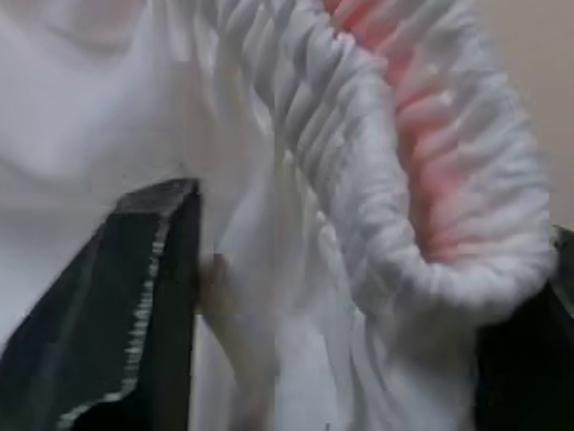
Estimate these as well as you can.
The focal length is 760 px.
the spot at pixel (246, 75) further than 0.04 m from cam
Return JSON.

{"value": true}

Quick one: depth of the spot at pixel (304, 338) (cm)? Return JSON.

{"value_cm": 8.3}

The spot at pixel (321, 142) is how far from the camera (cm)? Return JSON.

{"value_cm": 7.0}

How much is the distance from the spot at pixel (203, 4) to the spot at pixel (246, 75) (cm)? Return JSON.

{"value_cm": 1.0}

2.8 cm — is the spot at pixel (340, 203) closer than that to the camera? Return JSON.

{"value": false}

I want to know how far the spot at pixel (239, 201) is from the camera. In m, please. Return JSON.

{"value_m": 0.087}

